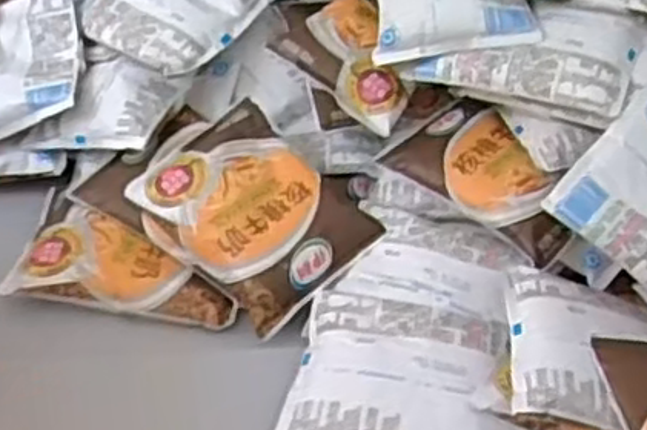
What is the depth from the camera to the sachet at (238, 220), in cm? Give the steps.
Edge pixels: (165, 155), (306, 305)
Actual size across the view: about 12.3 cm
Size in pixels = sqrt((306 - 165)^2 + (305 - 155)^2) = 206 px
Focal length: about 990 px
Distance from the camera = focal length * actual size / size in pixels = 990 * 12.3 / 206 = 59.1 cm
